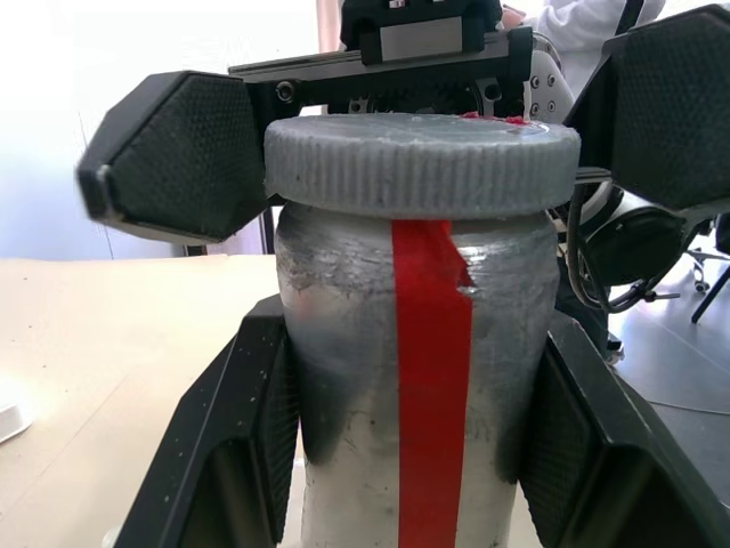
Input: Estimate how far from the lens the jar at [415, 400] is. Reply in plain English.
Output: Roughly 0.065 meters.
Input: Could you tell me how far apart the jar at [415, 400] and the spot at [373, 159] really are? Reply in plain English.
Output: It comes to 0.034 meters.
Input: Which one is more distant from the lens: the spot at [517, 72] or the spot at [398, 279]? Reply in plain English.
Output: I think the spot at [517, 72].
Input: Which of the spot at [507, 285] or the spot at [318, 488] is the shorter distance from the camera? Reply in plain English.
Output: Going with the spot at [507, 285].
Input: distance camera the spot at [202, 114]
Reply in plain English.
Output: About 0.069 meters.
